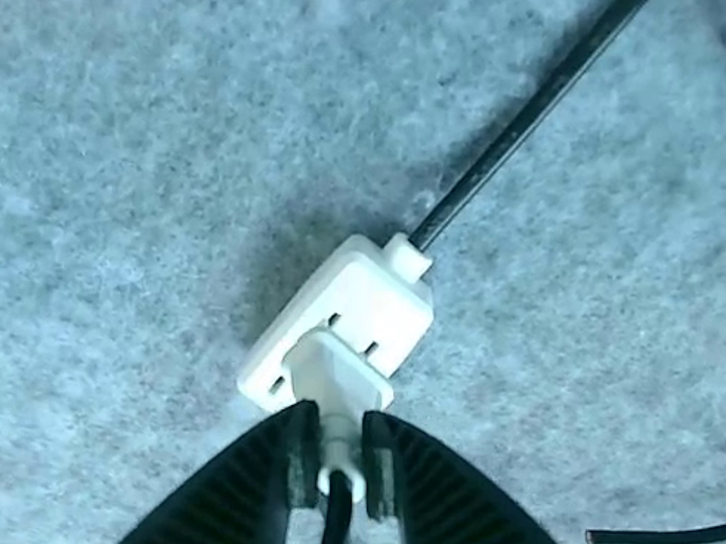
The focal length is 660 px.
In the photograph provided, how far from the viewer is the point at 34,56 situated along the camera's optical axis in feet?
0.515

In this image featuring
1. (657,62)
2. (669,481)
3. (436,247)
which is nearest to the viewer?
(657,62)

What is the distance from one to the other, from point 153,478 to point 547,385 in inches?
4.86

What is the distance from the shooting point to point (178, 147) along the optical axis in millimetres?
164

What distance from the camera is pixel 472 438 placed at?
193mm

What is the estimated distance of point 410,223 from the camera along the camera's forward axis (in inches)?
6.61

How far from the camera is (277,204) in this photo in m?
0.168

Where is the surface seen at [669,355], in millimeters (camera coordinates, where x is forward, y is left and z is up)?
(177, -83, -23)

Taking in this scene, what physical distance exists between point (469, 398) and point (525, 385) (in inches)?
0.64

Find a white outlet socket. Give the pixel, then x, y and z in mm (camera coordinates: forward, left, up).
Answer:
[363, 305], at (157, 0, -8)

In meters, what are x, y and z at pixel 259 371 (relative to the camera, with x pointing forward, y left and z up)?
(0.166, 0.026, -0.025)

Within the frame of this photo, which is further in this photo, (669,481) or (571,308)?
(669,481)

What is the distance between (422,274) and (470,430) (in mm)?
56

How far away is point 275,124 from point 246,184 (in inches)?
0.66

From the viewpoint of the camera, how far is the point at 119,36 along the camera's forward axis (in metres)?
0.154

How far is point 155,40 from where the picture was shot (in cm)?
15.4

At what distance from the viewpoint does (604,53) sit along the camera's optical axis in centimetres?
14.8

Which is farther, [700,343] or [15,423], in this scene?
[15,423]

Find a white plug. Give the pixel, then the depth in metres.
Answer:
(331, 371), 0.141 metres
